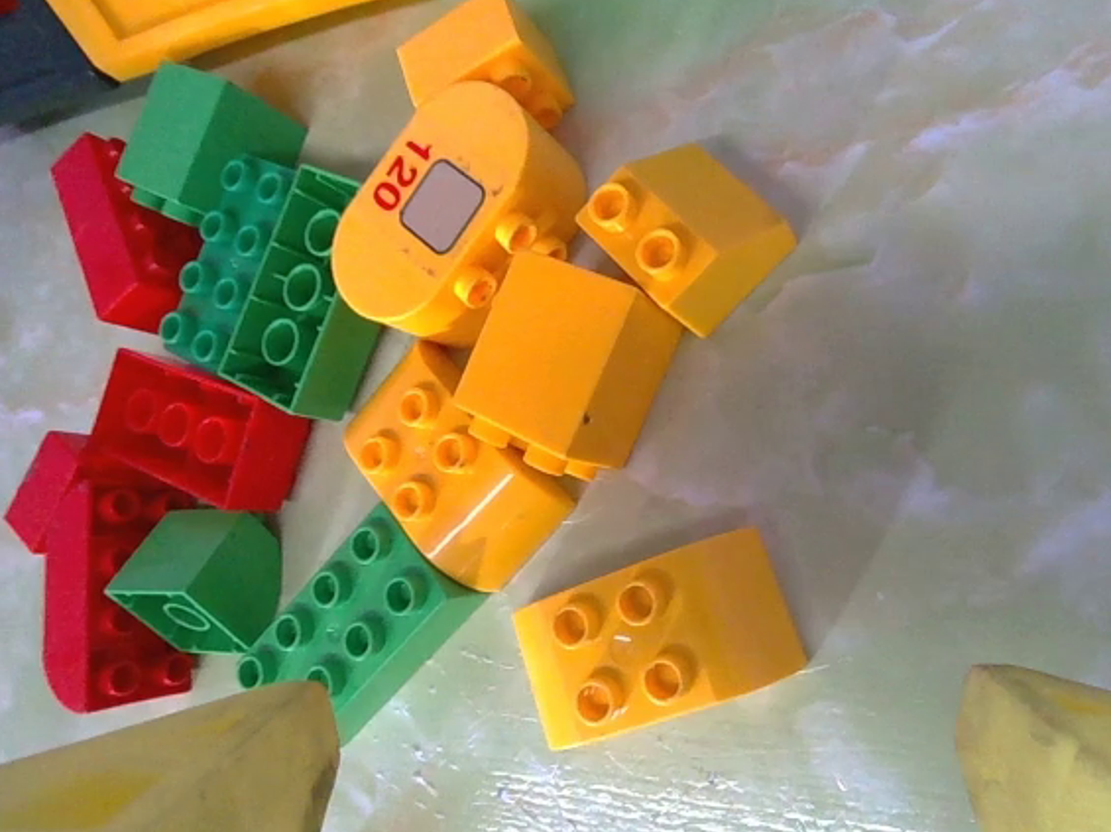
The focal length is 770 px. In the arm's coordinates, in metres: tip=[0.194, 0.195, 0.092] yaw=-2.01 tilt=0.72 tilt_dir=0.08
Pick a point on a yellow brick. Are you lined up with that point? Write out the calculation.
Yellow brick: at (679, 632)
Spot straight below the gripper: (786, 643)
Gap right in the picture ~ -0.019 m
Gap up in the picture ~ 0.003 m
Picture right, in the arm's axes = (cos(yaw), sin(yaw)) = (cos(-2.01), sin(-2.01)) = (-0.425, -0.905)
Picture up, in the arm's axes = (-sin(yaw), cos(yaw)) = (0.905, -0.425)
Move = gap right * picture right + gap up * picture up = -0.019 * (-0.425, -0.905) + 0.003 * (0.905, -0.425) = (0.011, 0.016) m
New position = tip + move = (0.194, 0.195) + (0.011, 0.016) = (0.205, 0.211) m
Length of the move = sqrt(0.011**2 + 0.016**2) = 0.019 m
Lined up (within 0.02 m)? 0.019 < 0.02, so yes
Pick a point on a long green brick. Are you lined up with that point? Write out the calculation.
Long green brick: at (378, 608)
Spot straight below the gripper: (786, 643)
Gap right in the picture ~ -0.096 m
Gap up in the picture ~ 0.007 m
Picture right, in the arm's axes = (cos(yaw), sin(yaw)) = (cos(-2.01), sin(-2.01)) = (-0.425, -0.905)
Picture up, in the arm's axes = (-sin(yaw), cos(yaw)) = (0.905, -0.425)
Move = gap right * picture right + gap up * picture up = -0.096 * (-0.425, -0.905) + 0.007 * (0.905, -0.425) = (0.047, 0.084) m
New position = tip + move = (0.194, 0.195) + (0.047, 0.084) = (0.241, 0.279) m
Length of the move = sqrt(0.047**2 + 0.084**2) = 0.096 m
Lined up (within 0.02 m)? 0.096 >= 0.02, so no
